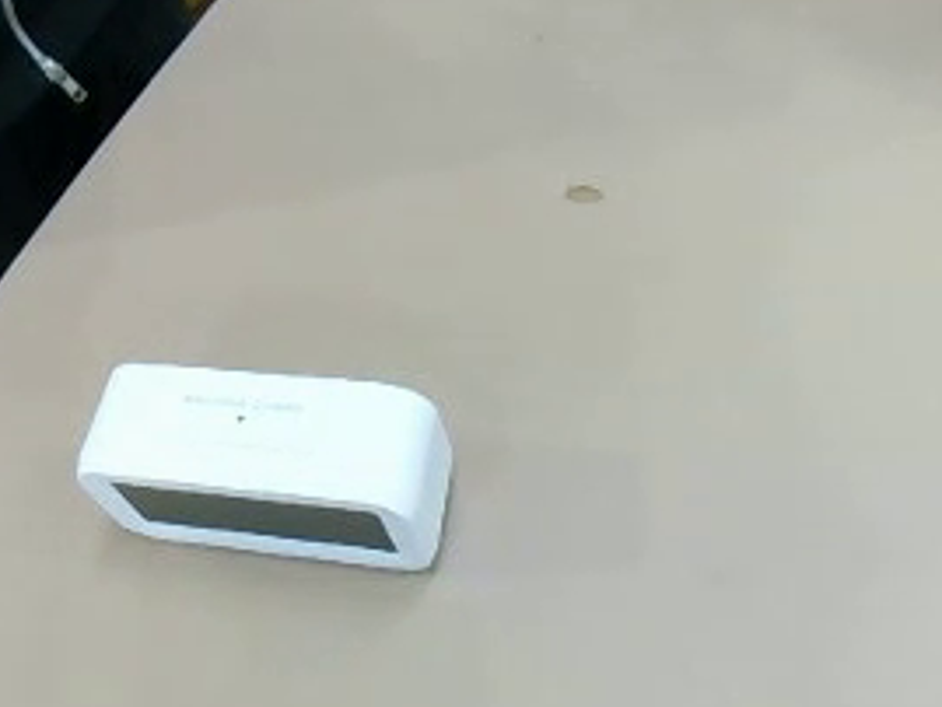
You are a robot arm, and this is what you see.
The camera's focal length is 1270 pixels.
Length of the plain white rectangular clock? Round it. about 14 centimetres
